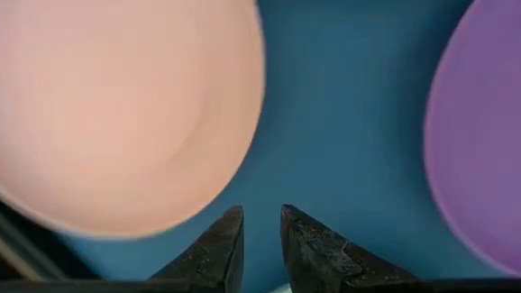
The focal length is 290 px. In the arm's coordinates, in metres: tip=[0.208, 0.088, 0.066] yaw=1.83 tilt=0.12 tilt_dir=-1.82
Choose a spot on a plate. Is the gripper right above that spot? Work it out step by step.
Plate: at (475, 133)
Where the gripper would land: (270, 158)
Gap right in the picture ≈ 0.116 m
Gap up in the picture ≈ 0.019 m
Picture right, in the arm's axes = (cos(yaw), sin(yaw)) = (cos(1.83), sin(1.83)) = (-0.256, 0.967)
Picture up, in the arm's axes = (-sin(yaw), cos(yaw)) = (-0.967, -0.256)
Move = gap right × picture right + gap up × picture up = 0.116 × (-0.256, 0.967) + 0.019 × (-0.967, -0.256) = (-0.048, 0.107) m
Goal = tip + move = (0.208, 0.088) + (-0.048, 0.107) = (0.160, 0.195) m
Length of the move = √((-0.048)² + 0.107²) = 0.117 m
Lined up (within 0.02 m)? 0.117 ≥ 0.02, so no
